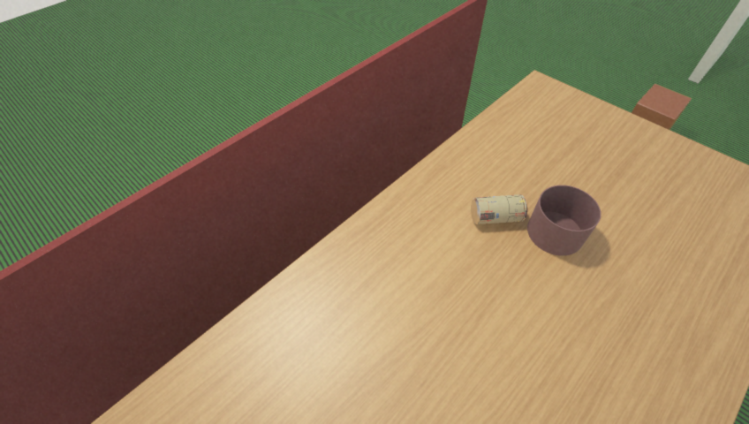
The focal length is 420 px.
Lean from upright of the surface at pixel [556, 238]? 1°.
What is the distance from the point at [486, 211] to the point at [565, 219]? 8.7 inches.
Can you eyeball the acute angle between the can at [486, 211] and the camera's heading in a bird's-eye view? 86°.
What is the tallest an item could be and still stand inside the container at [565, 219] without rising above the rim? 3.8 inches.
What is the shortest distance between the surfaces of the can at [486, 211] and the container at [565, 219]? 0.4 inches.
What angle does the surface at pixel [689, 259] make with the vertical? 90°.
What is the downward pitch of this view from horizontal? 52°.
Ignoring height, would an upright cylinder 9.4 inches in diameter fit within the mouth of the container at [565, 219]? No.
